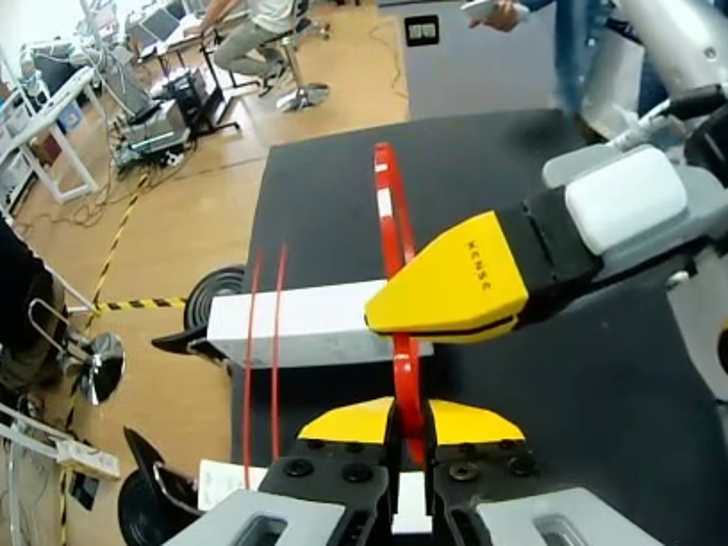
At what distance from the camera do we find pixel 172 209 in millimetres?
2044

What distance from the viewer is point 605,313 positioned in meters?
0.470

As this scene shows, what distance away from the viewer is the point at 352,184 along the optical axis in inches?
27.90

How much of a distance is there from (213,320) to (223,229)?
152.7 cm

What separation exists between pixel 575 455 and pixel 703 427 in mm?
209

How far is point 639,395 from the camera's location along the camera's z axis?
1.289ft

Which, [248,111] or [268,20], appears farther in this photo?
[248,111]

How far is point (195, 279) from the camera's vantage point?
171.4 cm

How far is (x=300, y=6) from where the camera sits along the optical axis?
1776mm

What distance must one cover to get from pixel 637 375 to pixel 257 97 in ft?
9.578

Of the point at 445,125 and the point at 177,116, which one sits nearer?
the point at 445,125

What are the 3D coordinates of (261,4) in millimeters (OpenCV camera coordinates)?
(-623, -1436, 1638)

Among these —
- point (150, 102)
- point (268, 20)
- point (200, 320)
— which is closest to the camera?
point (200, 320)

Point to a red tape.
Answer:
[393,245]

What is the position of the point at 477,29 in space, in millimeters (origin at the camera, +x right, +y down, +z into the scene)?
(490, -1112, 1410)

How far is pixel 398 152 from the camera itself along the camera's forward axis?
738mm

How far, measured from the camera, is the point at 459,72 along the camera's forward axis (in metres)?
1.612

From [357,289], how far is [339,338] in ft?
0.199
